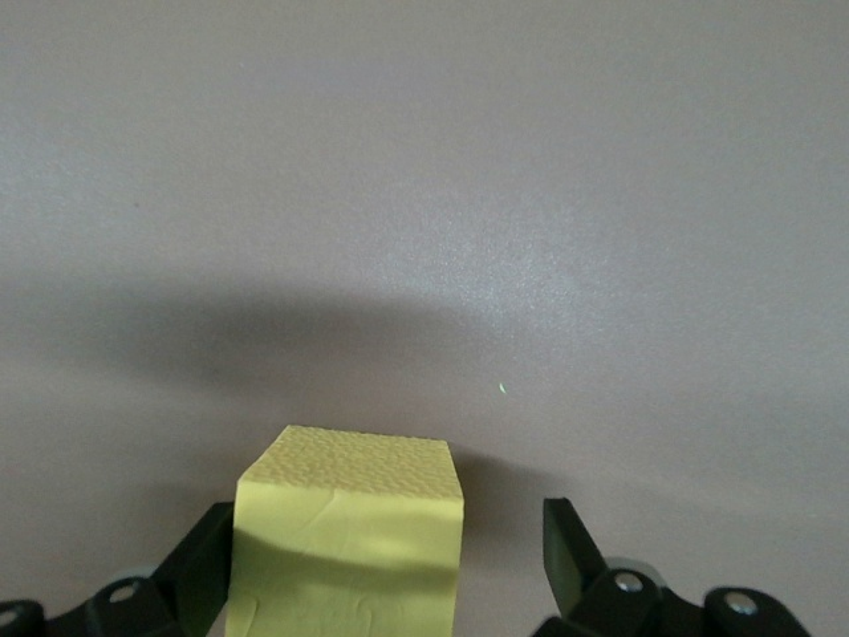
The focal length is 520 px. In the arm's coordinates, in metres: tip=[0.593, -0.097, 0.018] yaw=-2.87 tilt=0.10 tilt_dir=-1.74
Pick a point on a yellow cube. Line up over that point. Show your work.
Yellow cube: at (349, 523)
Where the gripper would land: (393, 507)
Gap right in the image ≈ -0.010 m
Gap up in the image ≈ 0.010 m, ignoring height (the point only appears below the landing spot because of the viewpoint)
Image right, in the arm's axes = (cos(yaw), sin(yaw)) = (cos(-2.87), sin(-2.87)) = (-0.963, -0.268)
Image up, in the arm's axes = (-sin(yaw), cos(yaw)) = (0.268, -0.963)
Move = gap right × image right + gap up × image up = -0.010 × (-0.963, -0.268) + 0.010 × (0.268, -0.963) = (0.012, -0.007) m
Target = tip + move = (0.593, -0.097) + (0.012, -0.007) = (0.605, -0.104) m
Length of the move = √(0.012² + (-0.007)²) = 0.014 m
Lined up already (within 0.02 m)? 0.014 < 0.02, so yes
